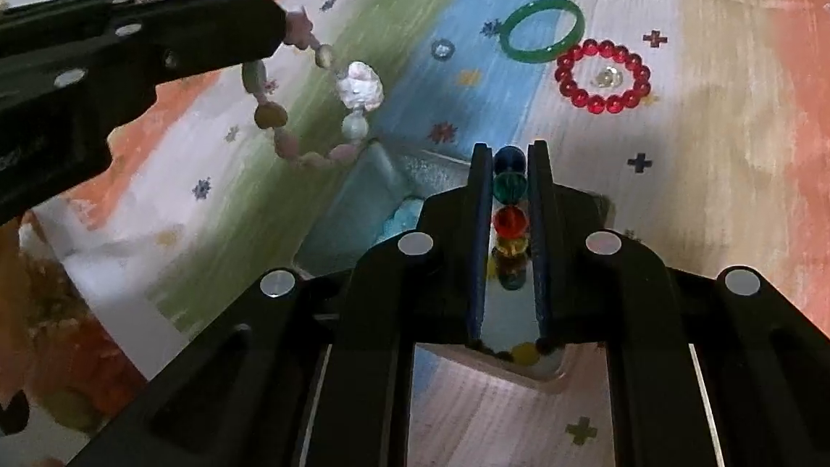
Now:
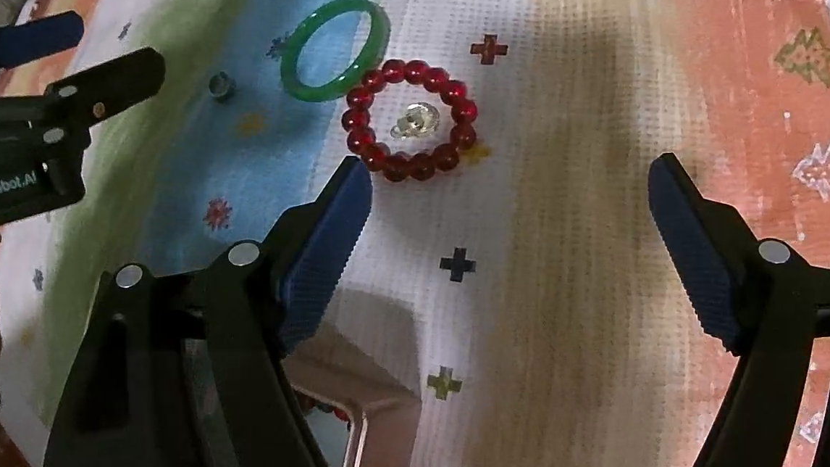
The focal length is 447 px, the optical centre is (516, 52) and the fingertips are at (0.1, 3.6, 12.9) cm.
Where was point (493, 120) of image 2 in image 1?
[659, 80]
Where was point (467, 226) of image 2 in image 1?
[645, 141]
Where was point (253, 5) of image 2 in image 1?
out of view
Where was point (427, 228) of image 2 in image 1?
[617, 141]
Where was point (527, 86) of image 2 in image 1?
[680, 62]
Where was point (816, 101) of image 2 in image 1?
out of view
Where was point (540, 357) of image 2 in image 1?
[696, 224]
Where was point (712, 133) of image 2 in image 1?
[797, 100]
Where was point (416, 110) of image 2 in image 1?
[607, 71]
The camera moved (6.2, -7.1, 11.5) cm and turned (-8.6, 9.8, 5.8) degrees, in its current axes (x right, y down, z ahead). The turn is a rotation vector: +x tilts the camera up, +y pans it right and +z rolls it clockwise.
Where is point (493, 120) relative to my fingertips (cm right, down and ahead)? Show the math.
Same point in image 1: (659, 80)
Lens distortion: small
With the camera's turn undone = (659, 80) rotated by (8.6, -9.8, -5.8) degrees = (577, 3)
Shift in y = 3 - 120 = -117 px
Pixels from centre = 3 - 52 = -49 px
Depth = (focal length * move down - pixels from centre * move ahead) / shift = (447 * (-7.1) - (-49) * 11.5) / (-117) = (-3173.7 - (-563.5)) / (-117) = -2610.2 / (-117) = 22.3 cm
Right of the camera = (x - centre x) * depth / focal length = (493 - 516) * 22.3 / 447 = -1.1 cm
Down from the camera = (y - centre y) * depth / focal length = (120 - 52) * 22.3 / 447 = 3.4 cm
From the fingertips = (right, down, depth) - fingertips = (-1.1, 3.4, 22.3) - (0.1, 3.6, 12.9) = (-1.2, -0.2, 9.4) cm
Between the fingers? no
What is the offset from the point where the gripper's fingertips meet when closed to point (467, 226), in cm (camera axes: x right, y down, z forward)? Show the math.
Same point in image 1: (645, 141)
Lens distortion: small
With the camera's turn undone = (645, 141) rotated by (8.6, -9.8, -5.8) degrees = (568, 62)
Shift in y = 62 - 226 = -164 px
Pixels from centre = 62 - 52 = 10 px
Depth = (focal length * move down - pixels from centre * move ahead) / shift = (447 * (-7.1) - 10 * 11.5) / (-164) = (-3173.7 - 115) / (-164) = -3288.7 / (-164) = 20.1 cm
Right of the camera ≈ -2.3 cm
Down from the camera ≈ 8.3 cm
From the fingertips = (right, down, depth) - fingertips = (-2.3, 8.3, 20.1) - (0.1, 3.6, 12.9) = (-2.4, 4.7, 7.2) cm
Between the fingers? no
